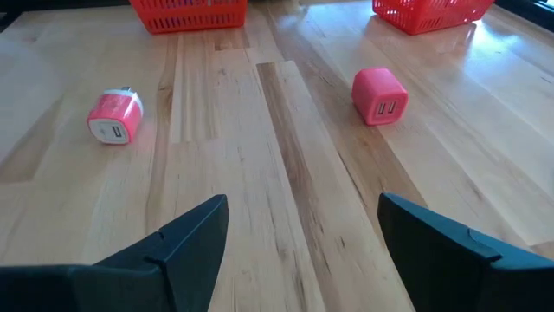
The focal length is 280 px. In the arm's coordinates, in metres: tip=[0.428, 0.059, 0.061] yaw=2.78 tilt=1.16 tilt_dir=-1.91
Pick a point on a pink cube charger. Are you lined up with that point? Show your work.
Pink cube charger: at (114, 118)
Where the gripper would land if lowered vertically: (307, 276)
Offset right in the picture ≈ -0.138 m
Offset up in the picture ≈ 0.101 m
Picture right, in the arm's axes = (cos(yaw), sin(yaw)) = (cos(2.78), sin(2.78)) = (-0.935, 0.354)
Picture up, in the arm's axes = (-sin(yaw), cos(yaw)) = (-0.354, -0.935)
Move = offset right * picture right + offset up * picture up = -0.138 * (-0.935, 0.354) + 0.101 * (-0.354, -0.935) = (0.093, -0.143) m
Goal = tip + move = (0.428, 0.059) + (0.093, -0.143) = (0.521, -0.084) m
Length of the move = sqrt(0.093^2 + (-0.143)^2) = 0.171 m
Lined up (within 0.02 m)? 0.171 >= 0.02, so no
